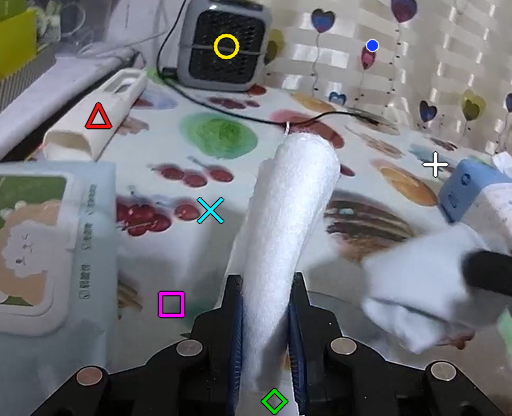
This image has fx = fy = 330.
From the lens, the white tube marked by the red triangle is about 246 mm away.
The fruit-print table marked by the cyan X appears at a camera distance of 240 mm.
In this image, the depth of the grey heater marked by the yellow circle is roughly 391 mm.
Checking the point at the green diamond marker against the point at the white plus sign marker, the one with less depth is the point at the green diamond marker.
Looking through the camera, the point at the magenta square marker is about 174 mm away.
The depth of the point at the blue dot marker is 555 mm.
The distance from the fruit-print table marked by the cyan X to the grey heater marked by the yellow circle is 262 mm.
